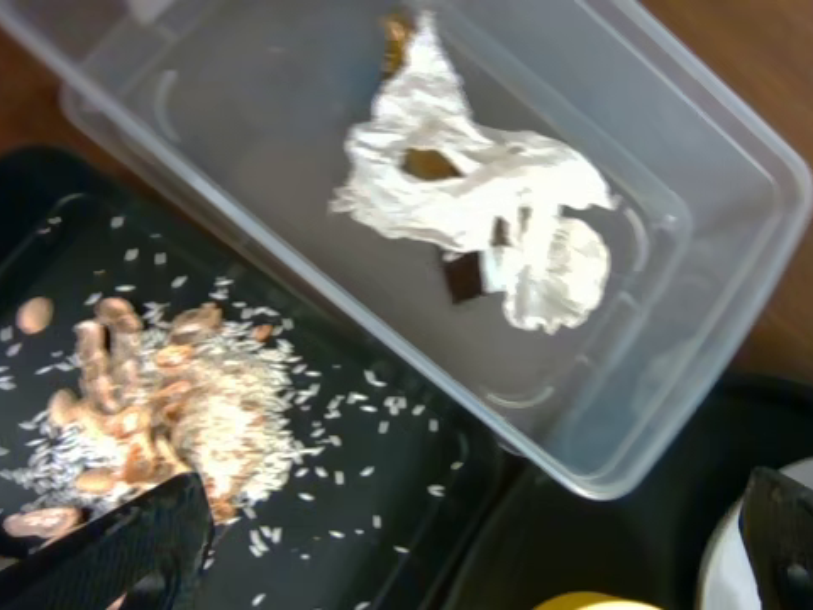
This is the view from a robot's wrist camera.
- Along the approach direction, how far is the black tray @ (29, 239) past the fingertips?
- 7.3 in
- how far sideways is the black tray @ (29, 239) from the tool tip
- 8.8 in to the left
